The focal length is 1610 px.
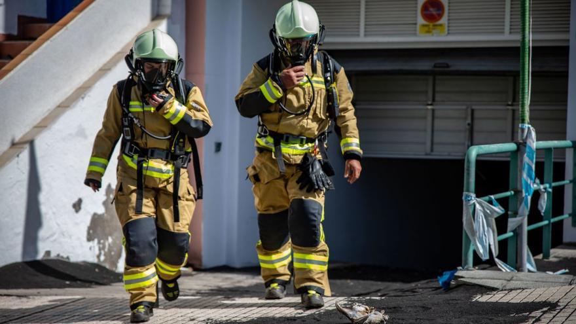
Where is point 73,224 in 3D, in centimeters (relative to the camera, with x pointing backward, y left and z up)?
(-1594, 212, -62)

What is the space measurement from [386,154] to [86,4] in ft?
28.4

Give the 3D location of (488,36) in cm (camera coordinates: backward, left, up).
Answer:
(-2025, -252, 158)

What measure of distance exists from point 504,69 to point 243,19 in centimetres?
355

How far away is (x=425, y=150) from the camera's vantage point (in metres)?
24.6

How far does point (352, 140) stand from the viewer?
1117 cm

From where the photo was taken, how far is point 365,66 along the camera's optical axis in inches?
879

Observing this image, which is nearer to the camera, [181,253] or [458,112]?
[181,253]

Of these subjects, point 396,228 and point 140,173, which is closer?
point 140,173

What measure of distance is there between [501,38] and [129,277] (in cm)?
1063

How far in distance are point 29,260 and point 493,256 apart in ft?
15.0

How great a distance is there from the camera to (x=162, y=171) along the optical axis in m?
10.7

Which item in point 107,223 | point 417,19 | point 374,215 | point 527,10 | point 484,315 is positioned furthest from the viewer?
point 374,215

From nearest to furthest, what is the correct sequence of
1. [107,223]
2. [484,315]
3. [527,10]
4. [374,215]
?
[484,315] → [527,10] → [107,223] → [374,215]

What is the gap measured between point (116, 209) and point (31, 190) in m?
4.41

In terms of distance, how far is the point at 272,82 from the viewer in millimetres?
10751

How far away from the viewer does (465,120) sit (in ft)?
78.3

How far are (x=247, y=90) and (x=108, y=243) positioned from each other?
233 inches

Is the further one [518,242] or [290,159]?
[518,242]

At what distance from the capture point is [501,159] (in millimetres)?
23664

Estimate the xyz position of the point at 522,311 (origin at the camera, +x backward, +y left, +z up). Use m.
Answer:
(-10.07, -1.47, -0.94)

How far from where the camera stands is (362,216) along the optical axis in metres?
26.7

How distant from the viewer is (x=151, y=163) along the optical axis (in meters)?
10.6
